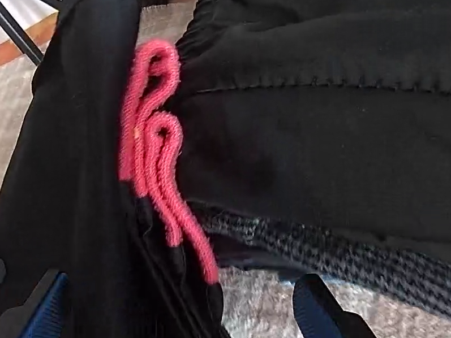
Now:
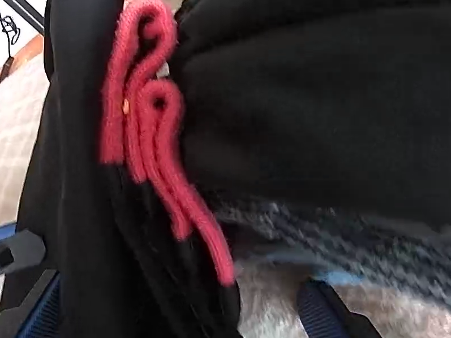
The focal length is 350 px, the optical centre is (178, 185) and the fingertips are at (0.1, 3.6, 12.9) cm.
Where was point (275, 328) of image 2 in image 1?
[243, 325]
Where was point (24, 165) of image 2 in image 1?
out of view
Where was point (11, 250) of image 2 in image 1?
out of view
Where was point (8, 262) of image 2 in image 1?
out of view
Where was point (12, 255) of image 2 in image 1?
out of view
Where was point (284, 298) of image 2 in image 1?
[251, 298]
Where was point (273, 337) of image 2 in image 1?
[242, 333]
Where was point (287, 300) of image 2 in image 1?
[253, 300]
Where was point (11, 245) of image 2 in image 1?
out of view
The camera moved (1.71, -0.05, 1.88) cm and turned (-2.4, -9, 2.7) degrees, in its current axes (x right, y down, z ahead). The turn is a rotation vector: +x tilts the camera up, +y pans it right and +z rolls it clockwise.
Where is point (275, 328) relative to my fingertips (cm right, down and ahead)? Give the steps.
In image 1: (243, 325)
Lens distortion: too large to triangulate
Depth by eye ≈ 11.7 cm
Right of the camera ≈ 3.6 cm
Down from the camera ≈ 5.2 cm
Offset = (right, down, depth) - fingertips = (3.6, 5.2, 11.7) - (0.1, 3.6, 12.9) = (3.5, 1.6, -1.2) cm
Between the fingers? maybe
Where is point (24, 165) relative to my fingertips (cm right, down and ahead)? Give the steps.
In image 1: out of view, so can't triangulate
Depth by eye ≈ 31.0 cm
Right of the camera ≈ -14.7 cm
Down from the camera ≈ -1.9 cm
Offset = (right, down, depth) - fingertips = (-14.7, -1.9, 31.0) - (0.1, 3.6, 12.9) = (-14.8, -5.5, 18.1) cm
Between the fingers? no
